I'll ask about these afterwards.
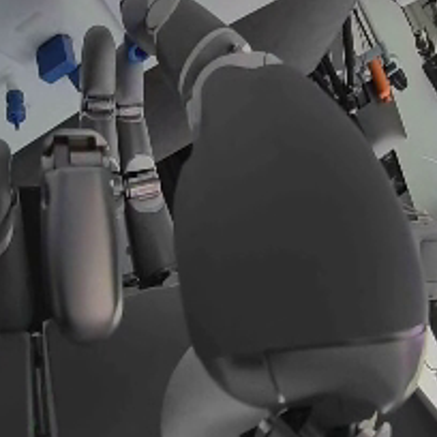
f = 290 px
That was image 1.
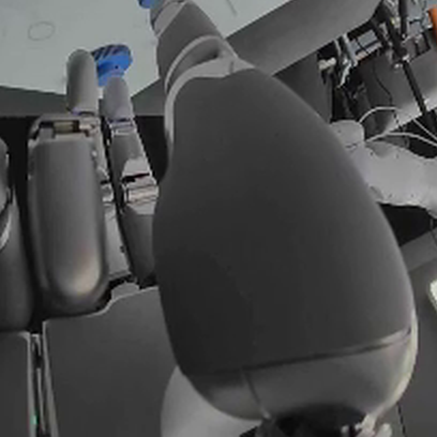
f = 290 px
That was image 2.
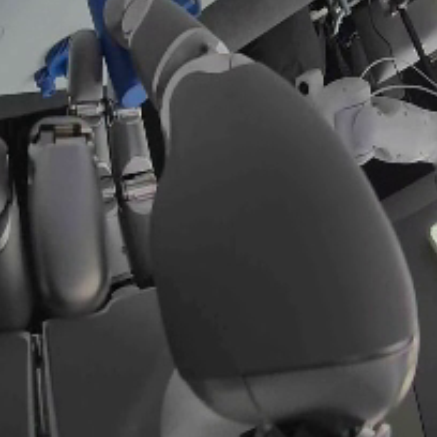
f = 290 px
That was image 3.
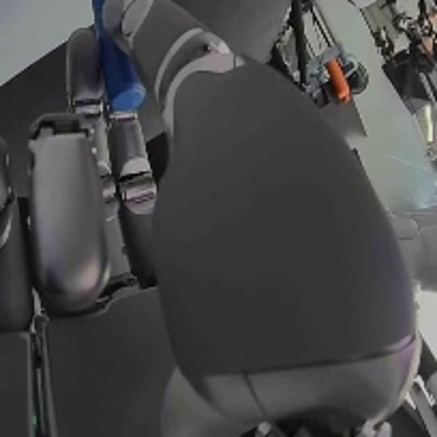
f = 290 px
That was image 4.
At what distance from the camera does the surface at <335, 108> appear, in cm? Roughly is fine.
149 centimetres
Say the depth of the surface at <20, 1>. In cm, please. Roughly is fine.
12 centimetres
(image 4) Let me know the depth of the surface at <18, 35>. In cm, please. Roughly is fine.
15 centimetres
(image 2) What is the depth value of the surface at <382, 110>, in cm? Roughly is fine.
139 centimetres
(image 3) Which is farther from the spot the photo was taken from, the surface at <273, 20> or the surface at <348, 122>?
the surface at <273, 20>
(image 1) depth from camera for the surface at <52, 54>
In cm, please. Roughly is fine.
14 centimetres
